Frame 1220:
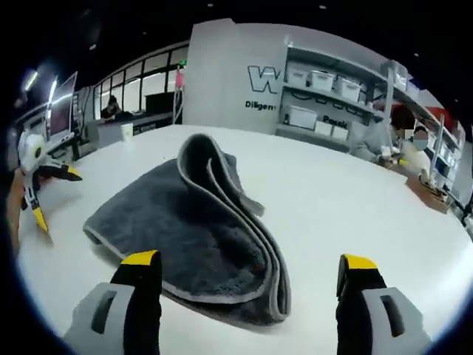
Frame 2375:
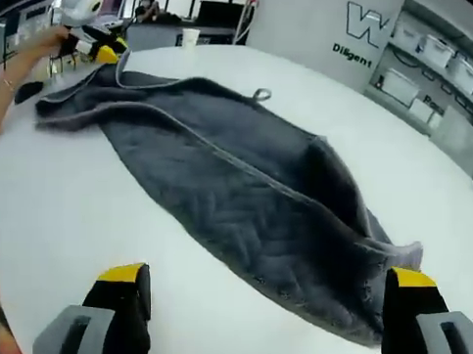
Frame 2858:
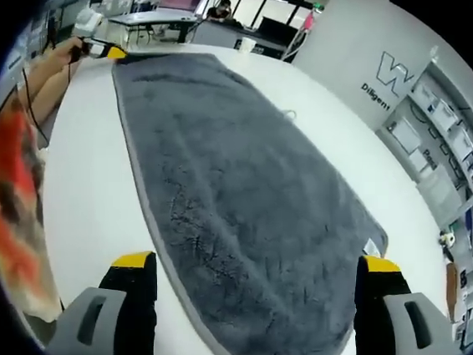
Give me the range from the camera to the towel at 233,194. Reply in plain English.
The towel at 233,194 has a depth from the camera of 0.20 m.
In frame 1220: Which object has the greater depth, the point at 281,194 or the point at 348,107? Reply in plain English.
Between the point at 281,194 and the point at 348,107, the greater distance from the camera belongs to the point at 348,107.
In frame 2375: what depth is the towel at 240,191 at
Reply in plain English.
Measured from the camera, the towel at 240,191 is 0.20 m away.
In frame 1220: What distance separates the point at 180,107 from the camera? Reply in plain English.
The range from the camera to the point at 180,107 is 2.30 m.
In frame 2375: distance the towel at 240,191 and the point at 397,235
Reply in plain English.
The estimated distance from the point at 397,235 to the towel at 240,191 is 0.21 m.
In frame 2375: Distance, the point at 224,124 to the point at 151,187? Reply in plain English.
The vector from the point at 224,124 to the point at 151,187 has a length of 0.15 m.
